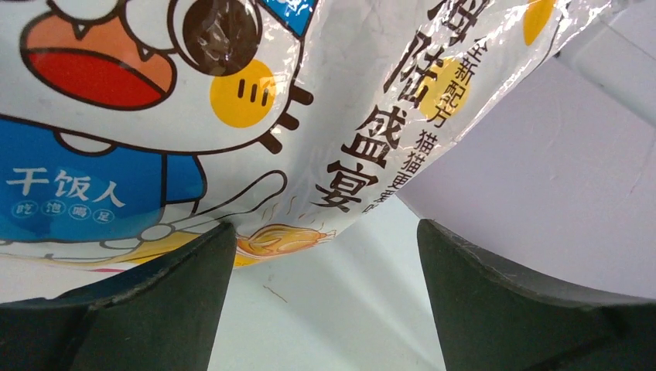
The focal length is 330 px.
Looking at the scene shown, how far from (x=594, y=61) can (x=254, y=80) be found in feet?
0.826

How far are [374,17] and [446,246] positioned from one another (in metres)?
0.074

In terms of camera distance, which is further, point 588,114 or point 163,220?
point 588,114

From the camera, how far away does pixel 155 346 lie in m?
0.078

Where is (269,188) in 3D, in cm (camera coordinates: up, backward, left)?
(-0.1, -12.7, 2.3)

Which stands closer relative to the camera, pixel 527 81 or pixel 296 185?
pixel 296 185

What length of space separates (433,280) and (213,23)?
108 mm

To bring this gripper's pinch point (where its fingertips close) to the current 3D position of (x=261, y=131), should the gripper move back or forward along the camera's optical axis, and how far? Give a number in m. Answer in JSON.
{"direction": "back", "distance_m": 0.041}

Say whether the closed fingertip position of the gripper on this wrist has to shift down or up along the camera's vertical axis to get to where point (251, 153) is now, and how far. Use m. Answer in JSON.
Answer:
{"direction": "up", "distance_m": 0.029}

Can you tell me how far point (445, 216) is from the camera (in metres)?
0.583

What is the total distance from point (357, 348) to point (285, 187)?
0.746 feet

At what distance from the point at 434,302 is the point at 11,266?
0.211m

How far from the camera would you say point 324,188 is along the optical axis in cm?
13.5

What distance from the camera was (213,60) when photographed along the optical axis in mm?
87

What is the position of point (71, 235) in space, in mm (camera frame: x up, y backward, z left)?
(-16, -106, 83)

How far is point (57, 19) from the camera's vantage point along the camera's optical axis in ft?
0.225

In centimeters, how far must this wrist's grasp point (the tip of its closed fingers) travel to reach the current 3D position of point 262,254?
4.0

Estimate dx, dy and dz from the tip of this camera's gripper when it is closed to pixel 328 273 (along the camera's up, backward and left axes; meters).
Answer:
(-0.066, -0.169, -0.001)

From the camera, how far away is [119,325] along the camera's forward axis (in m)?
0.064

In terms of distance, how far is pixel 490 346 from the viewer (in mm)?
79

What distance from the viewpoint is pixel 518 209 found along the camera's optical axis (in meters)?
0.537

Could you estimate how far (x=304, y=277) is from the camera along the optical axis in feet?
0.976

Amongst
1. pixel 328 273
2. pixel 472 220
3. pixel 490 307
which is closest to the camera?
pixel 490 307

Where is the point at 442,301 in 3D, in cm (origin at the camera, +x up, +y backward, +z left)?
(-3.9, -11.2, -3.8)

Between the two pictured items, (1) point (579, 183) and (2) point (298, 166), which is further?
(1) point (579, 183)

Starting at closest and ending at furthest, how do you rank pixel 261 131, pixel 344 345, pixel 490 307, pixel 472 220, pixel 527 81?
pixel 490 307 < pixel 261 131 < pixel 344 345 < pixel 527 81 < pixel 472 220
